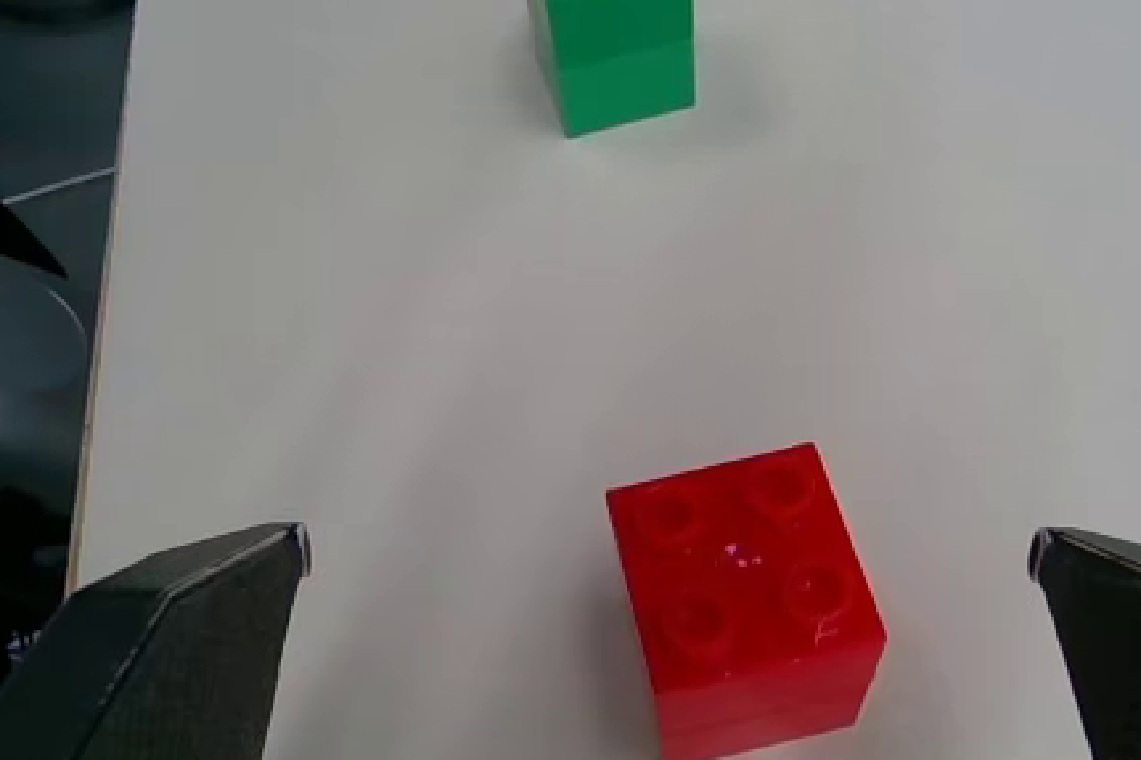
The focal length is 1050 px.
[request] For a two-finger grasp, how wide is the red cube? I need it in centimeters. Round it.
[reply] 3 cm
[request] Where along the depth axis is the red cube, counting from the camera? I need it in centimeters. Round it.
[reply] 13 cm
